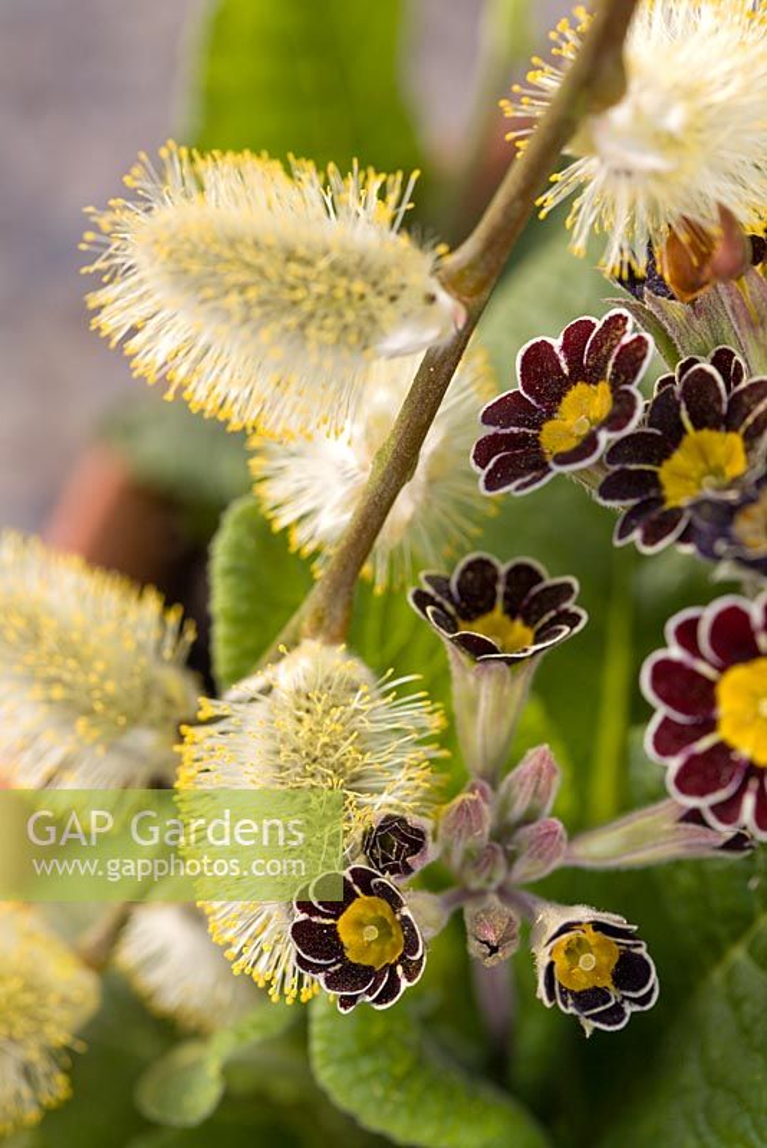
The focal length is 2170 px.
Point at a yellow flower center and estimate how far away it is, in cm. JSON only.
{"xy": [701, 465], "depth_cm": 21.6}
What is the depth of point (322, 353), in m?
0.211
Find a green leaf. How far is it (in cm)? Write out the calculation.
Pixel: (250, 589)
Endpoints: (237, 680), (256, 501)
Span in pixels = sqrt((256 - 237)^2 + (680 - 501)^2) = 180 px
Physical span: about 2.3 cm
Depth = focal length * physical span / span in pixels = 2170 * 2.3 / 180 = 27.7 cm
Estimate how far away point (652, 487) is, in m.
0.216
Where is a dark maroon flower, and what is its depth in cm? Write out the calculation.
Pixel: (563, 403)
Endpoints: (483, 490), (631, 319)
Span in pixels = sqrt((631 - 483)^2 + (490 - 319)^2) = 226 px
Physical span: about 2.4 cm
Depth = focal length * physical span / span in pixels = 2170 * 2.4 / 226 = 23.0 cm
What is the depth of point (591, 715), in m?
0.339
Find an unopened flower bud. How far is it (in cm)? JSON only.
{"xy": [529, 788], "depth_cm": 23.8}
